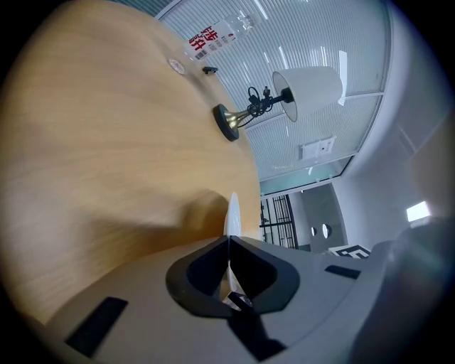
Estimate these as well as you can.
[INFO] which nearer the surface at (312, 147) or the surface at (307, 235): The surface at (312, 147).
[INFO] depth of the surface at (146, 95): 106 mm.
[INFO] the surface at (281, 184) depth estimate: 2242 mm.
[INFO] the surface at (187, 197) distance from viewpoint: 141 mm.
